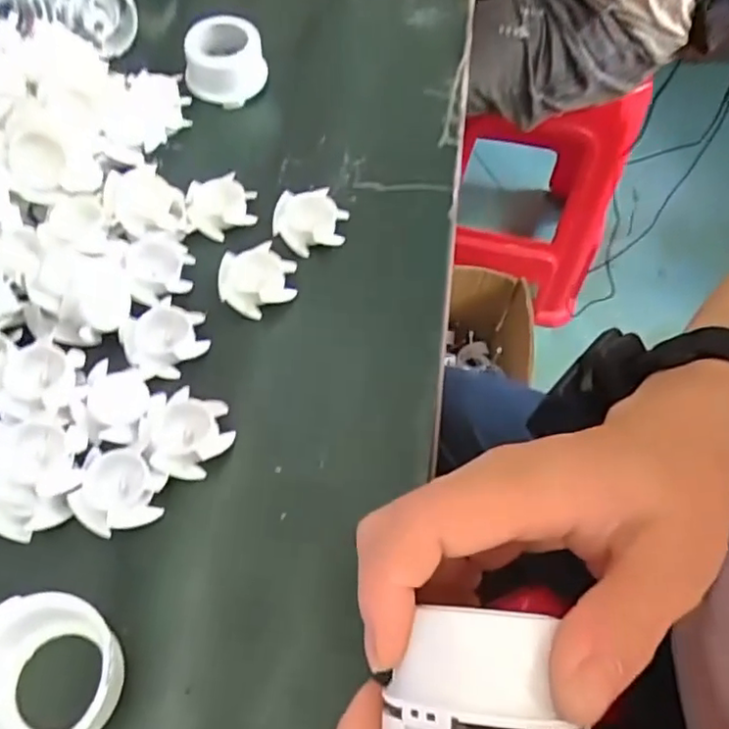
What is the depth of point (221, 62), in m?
0.40
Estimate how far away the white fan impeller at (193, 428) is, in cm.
28.2
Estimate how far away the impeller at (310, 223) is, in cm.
34.6
